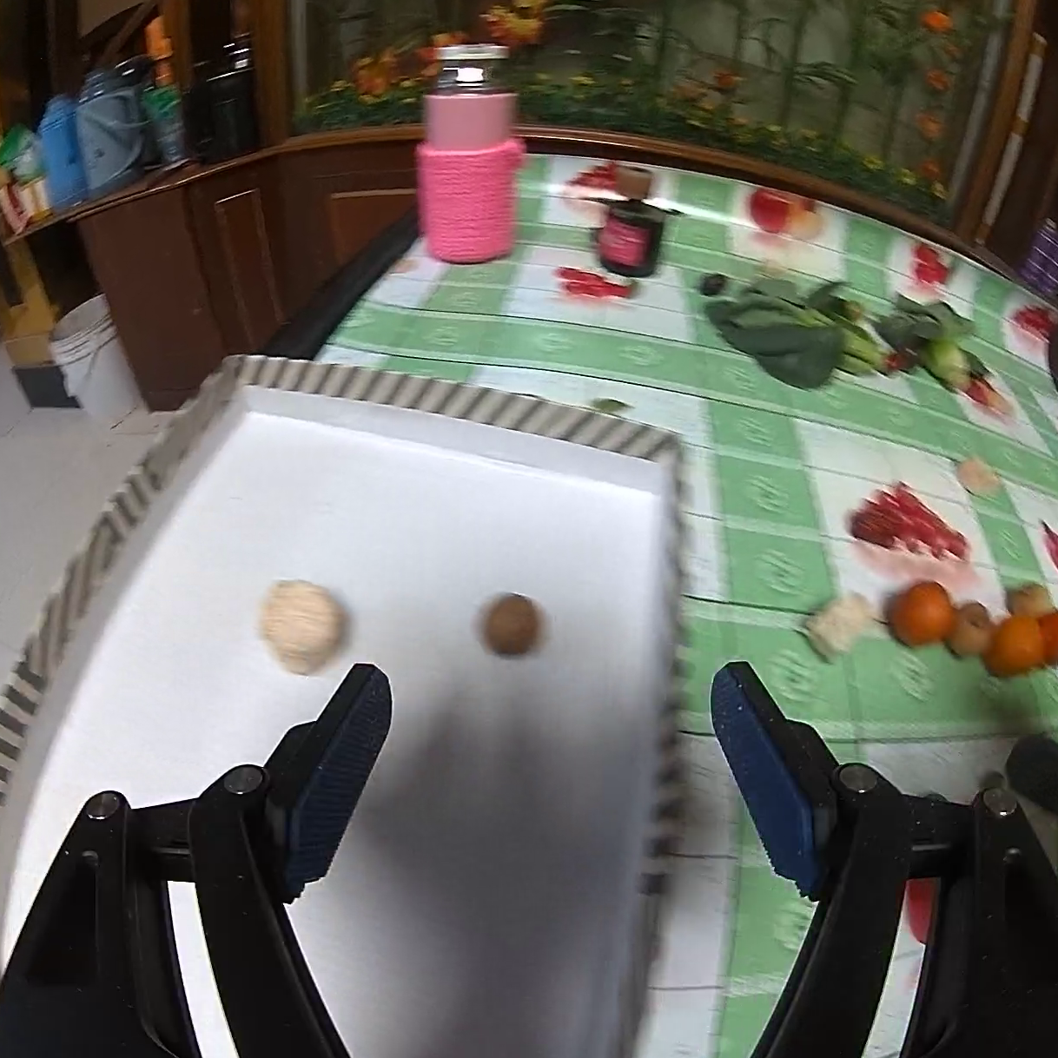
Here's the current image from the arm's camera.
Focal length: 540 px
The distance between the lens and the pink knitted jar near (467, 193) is 34.6 cm.
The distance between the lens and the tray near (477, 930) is 12.8 cm.
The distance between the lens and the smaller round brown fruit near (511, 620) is 18.2 cm.
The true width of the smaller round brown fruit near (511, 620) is 2.1 cm.
